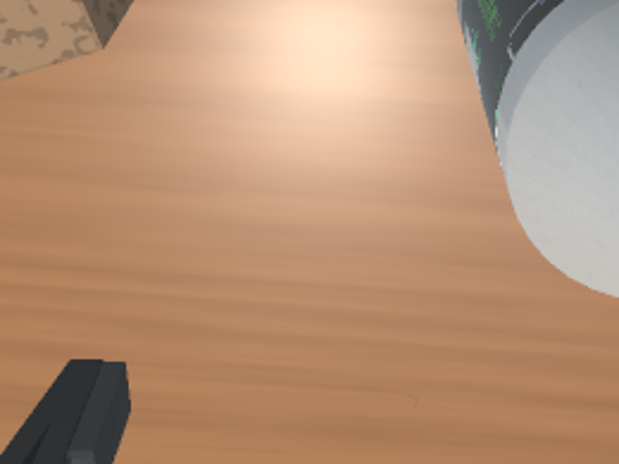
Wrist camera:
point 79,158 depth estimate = 287 millimeters.
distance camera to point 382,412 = 323 millimeters.
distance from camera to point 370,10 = 265 millimeters.
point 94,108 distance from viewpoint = 280 millimeters.
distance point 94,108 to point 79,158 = 15 millimeters.
